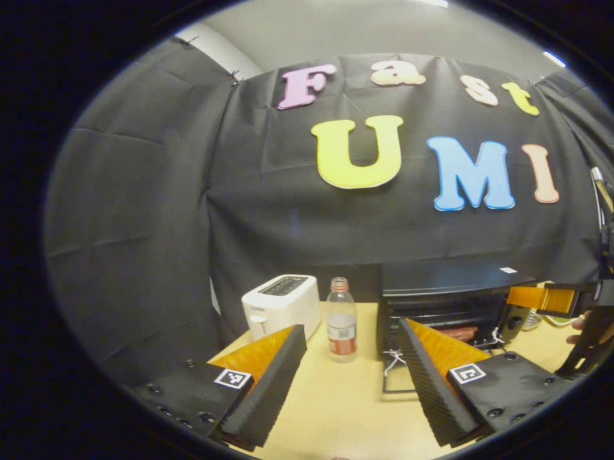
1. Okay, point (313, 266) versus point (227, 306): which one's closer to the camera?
point (313, 266)
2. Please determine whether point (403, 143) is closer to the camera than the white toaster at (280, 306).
no
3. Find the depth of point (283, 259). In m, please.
approx. 0.79m
